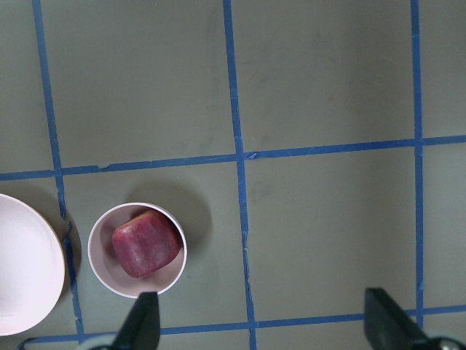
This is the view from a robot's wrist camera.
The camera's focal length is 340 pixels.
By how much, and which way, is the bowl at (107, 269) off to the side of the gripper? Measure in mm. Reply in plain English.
Taken left-right from the claw, the bowl at (107, 269) is located 172 mm left.
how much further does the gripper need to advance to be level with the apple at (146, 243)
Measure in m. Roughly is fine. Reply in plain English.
For the fingertips to be even with the apple at (146, 243), the arm must advance 0.23 m.
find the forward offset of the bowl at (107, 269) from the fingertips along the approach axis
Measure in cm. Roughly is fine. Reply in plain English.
The gripper's remaining advance to be level with the bowl at (107, 269) is 25 cm.
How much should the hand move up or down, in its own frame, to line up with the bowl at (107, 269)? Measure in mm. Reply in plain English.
In the gripper's own frame, the vertical correction needed to align with the bowl at (107, 269) is 85 mm down.
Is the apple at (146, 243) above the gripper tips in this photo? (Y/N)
Y.
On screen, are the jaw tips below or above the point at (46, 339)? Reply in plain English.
In the 2D image, the jaw tips are above the point at (46, 339).
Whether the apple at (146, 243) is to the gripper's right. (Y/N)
N
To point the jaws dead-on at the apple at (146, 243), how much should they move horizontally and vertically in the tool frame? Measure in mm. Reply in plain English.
The in-plane displacement from the gripper axis to the apple at (146, 243) amounts to 116 mm left and 45 mm down.
